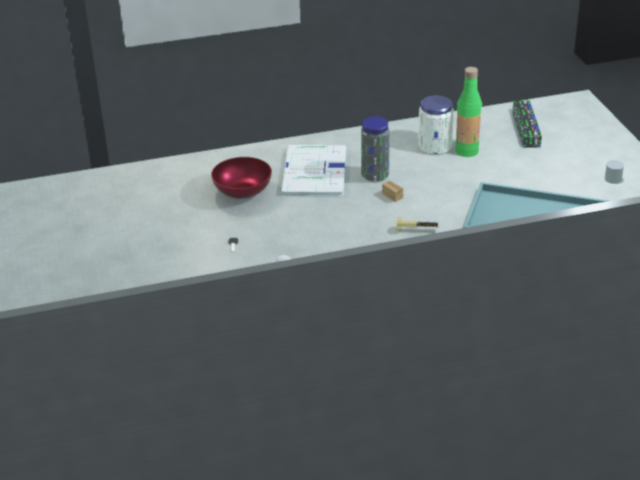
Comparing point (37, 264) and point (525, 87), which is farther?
point (525, 87)

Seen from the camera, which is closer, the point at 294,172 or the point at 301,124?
the point at 294,172

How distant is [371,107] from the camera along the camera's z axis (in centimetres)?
492.8

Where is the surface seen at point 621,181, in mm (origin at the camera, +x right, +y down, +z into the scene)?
(734, -142, 2830)

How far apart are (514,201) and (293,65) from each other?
2657mm

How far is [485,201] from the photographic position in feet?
9.092

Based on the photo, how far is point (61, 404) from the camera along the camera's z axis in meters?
2.078

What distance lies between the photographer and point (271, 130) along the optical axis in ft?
15.723

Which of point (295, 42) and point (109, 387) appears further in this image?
point (295, 42)

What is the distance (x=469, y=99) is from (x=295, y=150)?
1.506ft

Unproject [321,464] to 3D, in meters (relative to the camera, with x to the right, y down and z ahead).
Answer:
(0.003, 0.452, 2.342)

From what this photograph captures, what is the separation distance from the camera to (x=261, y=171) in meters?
2.862

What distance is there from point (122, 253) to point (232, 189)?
0.306 meters

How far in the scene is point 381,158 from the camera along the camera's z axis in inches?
110.95

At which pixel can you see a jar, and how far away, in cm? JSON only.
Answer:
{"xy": [375, 149], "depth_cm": 280.0}

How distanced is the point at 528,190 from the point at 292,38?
114.71 inches

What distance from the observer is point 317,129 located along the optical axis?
15.712 ft

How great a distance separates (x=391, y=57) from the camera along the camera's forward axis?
17.400 ft
